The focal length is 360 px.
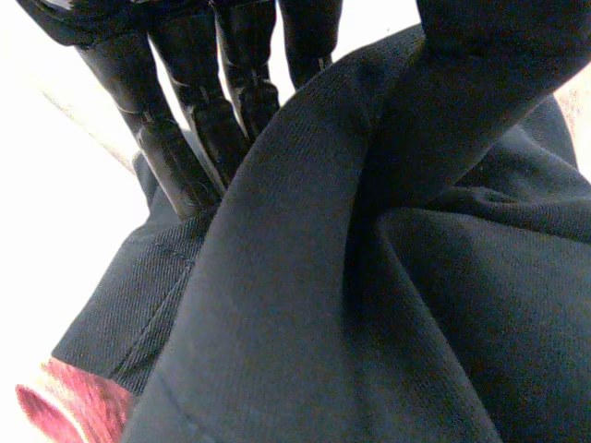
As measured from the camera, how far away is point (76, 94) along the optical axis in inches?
17.21

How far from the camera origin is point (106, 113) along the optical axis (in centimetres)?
44.6

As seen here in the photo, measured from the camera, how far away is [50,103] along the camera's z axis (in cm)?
43.0

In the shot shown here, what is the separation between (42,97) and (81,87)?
4.6cm

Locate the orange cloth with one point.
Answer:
[65, 406]

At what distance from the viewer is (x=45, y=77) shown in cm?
43.0

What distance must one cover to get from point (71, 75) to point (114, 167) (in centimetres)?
12.4

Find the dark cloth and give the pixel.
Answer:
[369,305]

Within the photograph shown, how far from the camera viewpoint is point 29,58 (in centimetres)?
42.4

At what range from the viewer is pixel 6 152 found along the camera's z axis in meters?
0.375

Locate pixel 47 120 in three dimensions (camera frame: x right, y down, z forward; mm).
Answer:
(-288, -121, 415)

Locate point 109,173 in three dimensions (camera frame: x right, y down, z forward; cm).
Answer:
(-21.9, -5.9, 42.2)

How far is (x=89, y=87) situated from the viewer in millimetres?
437

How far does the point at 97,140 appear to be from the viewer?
0.450 meters
